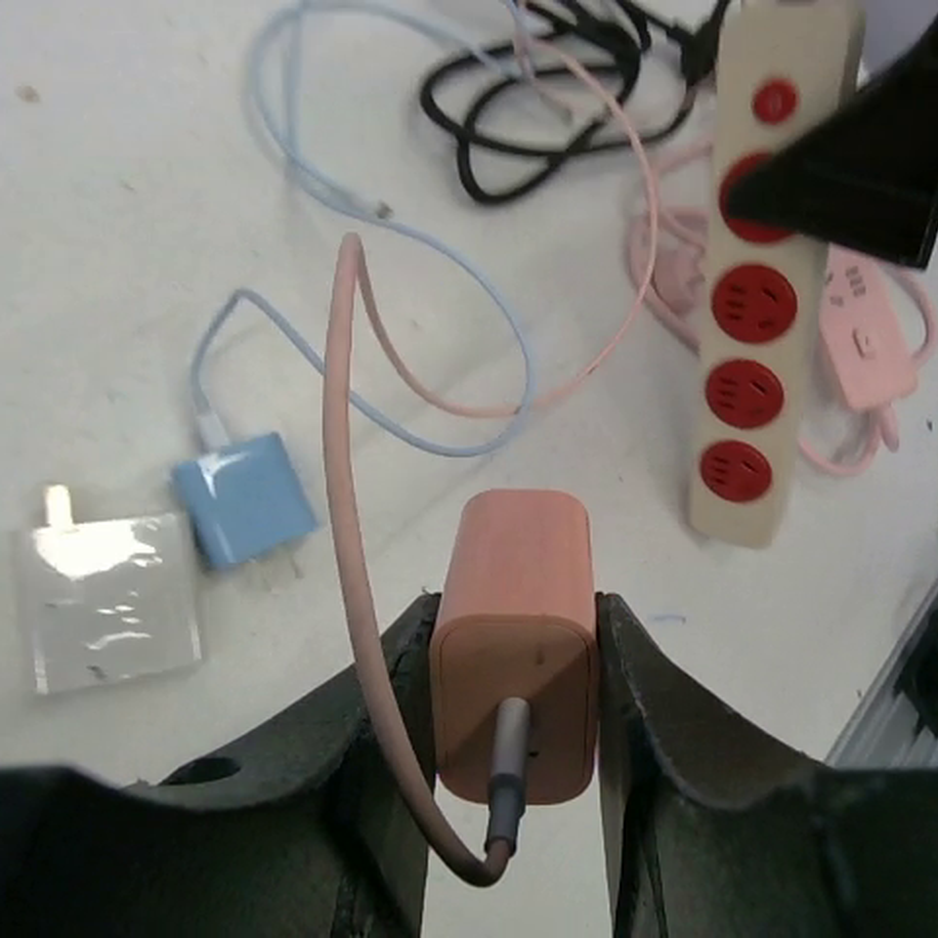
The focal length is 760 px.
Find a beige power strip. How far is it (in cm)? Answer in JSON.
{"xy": [790, 53], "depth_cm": 26.9}
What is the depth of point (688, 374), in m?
0.44
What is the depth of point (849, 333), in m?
0.45
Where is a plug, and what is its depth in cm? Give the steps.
Location: (243, 497)
Endpoints: (221, 448), (265, 552)
Size in pixels = sqrt((265 - 221)^2 + (552 - 448)^2) = 113 px
True size: about 4.3 cm
Distance = focal length * true size / size in pixels = 760 * 4.3 / 113 = 28.9 cm
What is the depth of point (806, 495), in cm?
47.2
